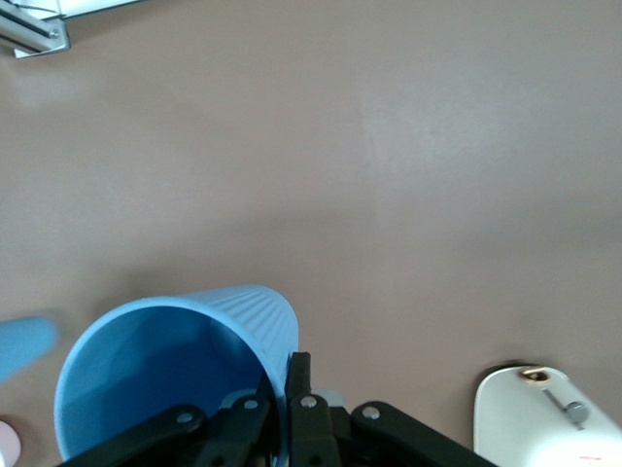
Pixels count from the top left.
Q1. From this vantage point, how far off is the surface at (204, 298)?
(a) 6.2in (b) 3.0in
A1. a

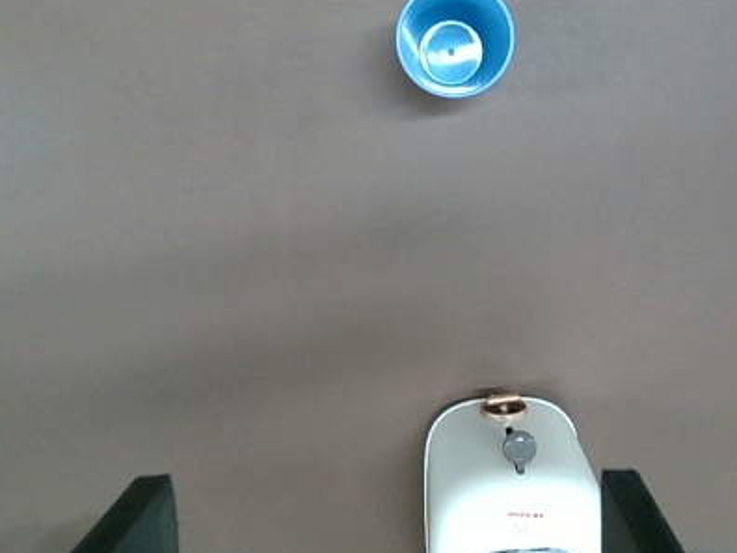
Q2. From this vantage point, how far off is the surface at (302, 200)?
(a) 24.8in (b) 36.4in
A2. a

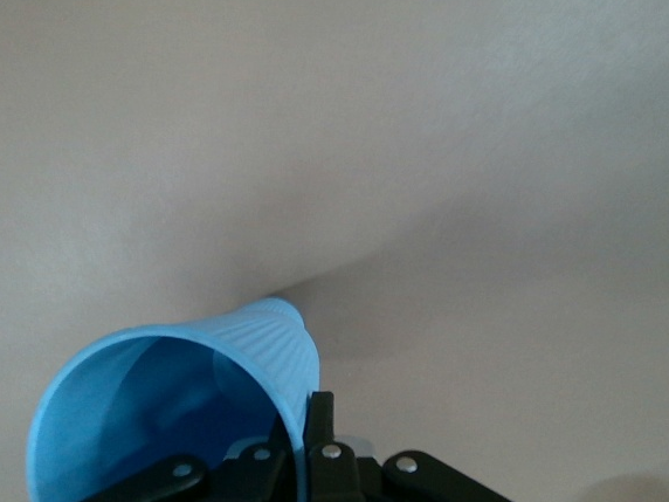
Q3. From this vantage point, how far off is the surface at (105, 213)?
(a) 14.4in (b) 24.2in (c) 8.6in (d) 40.7in
A3. a

